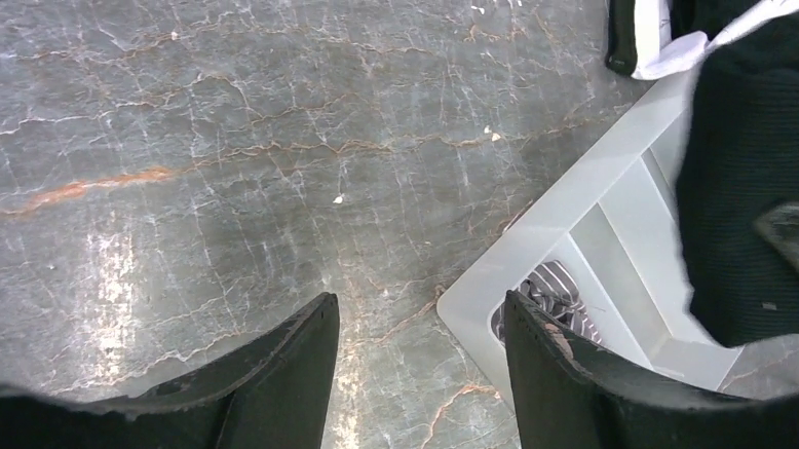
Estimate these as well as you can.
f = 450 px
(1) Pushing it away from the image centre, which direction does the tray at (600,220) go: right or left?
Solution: right
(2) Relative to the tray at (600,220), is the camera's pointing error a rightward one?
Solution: no
